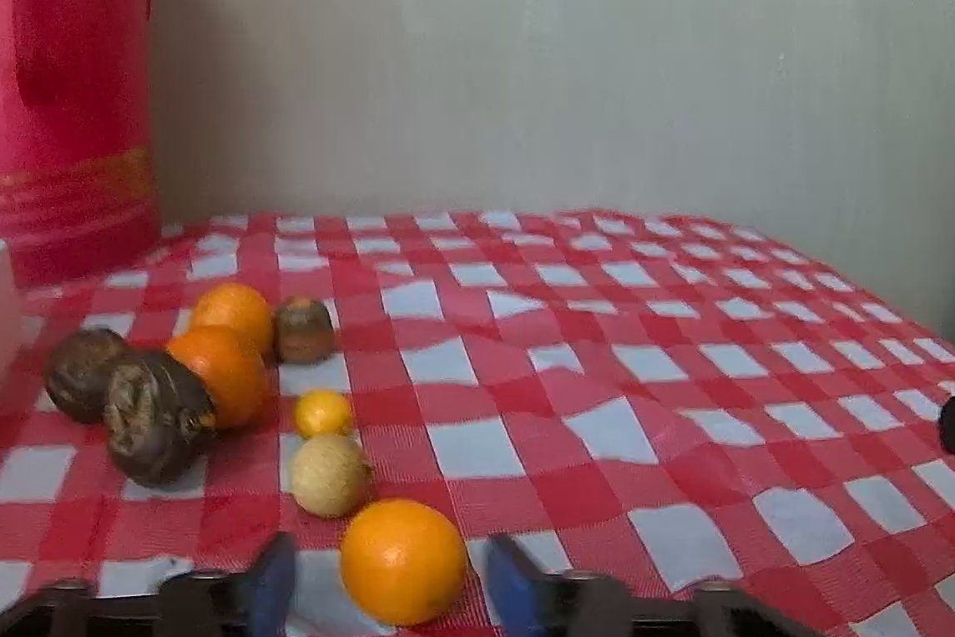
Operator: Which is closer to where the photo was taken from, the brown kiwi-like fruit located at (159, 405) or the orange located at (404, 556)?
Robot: the orange
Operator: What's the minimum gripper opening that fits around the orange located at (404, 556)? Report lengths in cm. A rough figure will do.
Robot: 3 centimeters
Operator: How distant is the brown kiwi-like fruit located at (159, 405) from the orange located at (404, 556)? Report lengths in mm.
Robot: 91 millimeters
